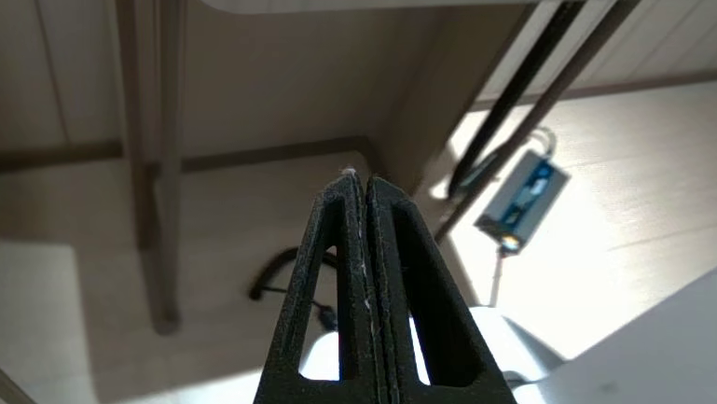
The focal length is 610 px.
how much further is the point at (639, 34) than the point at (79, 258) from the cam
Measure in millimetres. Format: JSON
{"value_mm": 354}
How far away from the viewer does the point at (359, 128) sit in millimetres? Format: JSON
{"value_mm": 1220}
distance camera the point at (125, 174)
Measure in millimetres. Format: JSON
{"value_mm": 1090}
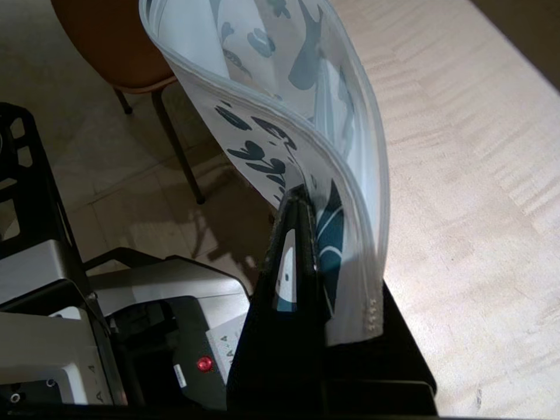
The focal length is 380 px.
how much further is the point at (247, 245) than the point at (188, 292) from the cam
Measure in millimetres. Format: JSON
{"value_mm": 309}
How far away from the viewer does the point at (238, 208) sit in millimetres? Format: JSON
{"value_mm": 1100}
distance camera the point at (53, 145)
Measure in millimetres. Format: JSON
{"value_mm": 1232}
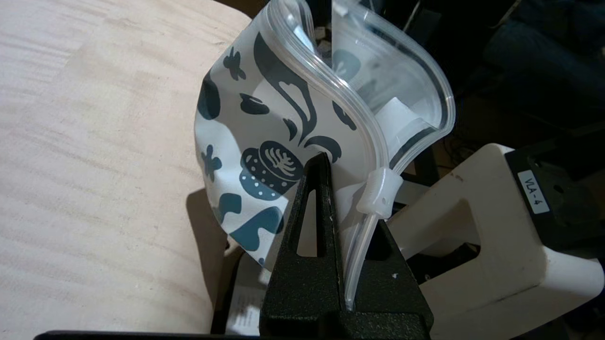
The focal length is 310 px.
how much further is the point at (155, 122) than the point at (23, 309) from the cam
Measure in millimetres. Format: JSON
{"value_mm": 77}
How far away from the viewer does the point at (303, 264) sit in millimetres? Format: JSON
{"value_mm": 82}
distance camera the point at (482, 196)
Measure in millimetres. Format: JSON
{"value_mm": 288}
